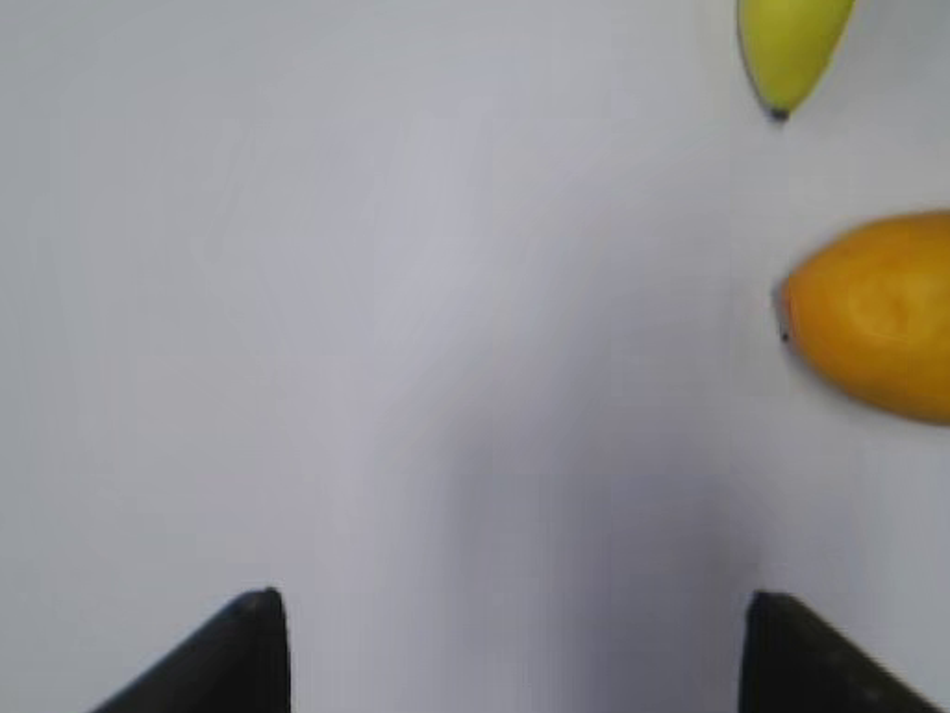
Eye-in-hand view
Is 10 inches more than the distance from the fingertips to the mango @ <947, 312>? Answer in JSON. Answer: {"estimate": true}
